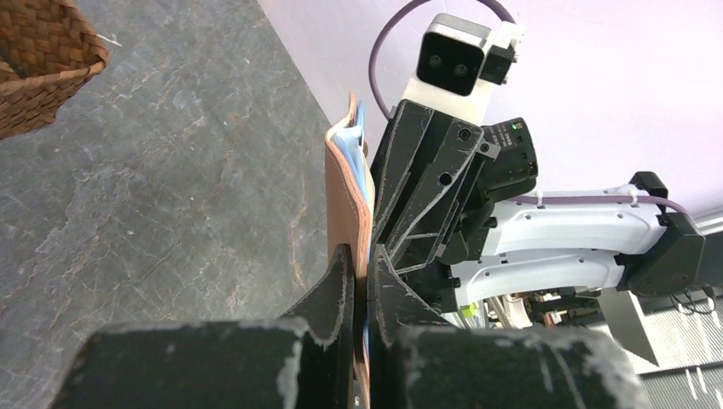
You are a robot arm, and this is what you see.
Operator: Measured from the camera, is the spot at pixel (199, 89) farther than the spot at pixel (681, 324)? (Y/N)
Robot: N.
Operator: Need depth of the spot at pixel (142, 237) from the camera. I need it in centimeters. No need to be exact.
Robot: 29 centimetres from the camera.
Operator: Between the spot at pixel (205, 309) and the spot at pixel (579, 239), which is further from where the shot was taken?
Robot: The spot at pixel (579, 239) is further.
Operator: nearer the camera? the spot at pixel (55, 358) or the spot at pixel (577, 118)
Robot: It's the spot at pixel (55, 358).
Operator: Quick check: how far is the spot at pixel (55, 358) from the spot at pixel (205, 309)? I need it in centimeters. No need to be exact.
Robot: Somewhere around 11 centimetres.
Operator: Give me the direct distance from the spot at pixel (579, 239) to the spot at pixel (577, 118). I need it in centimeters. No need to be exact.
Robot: They're about 36 centimetres apart.
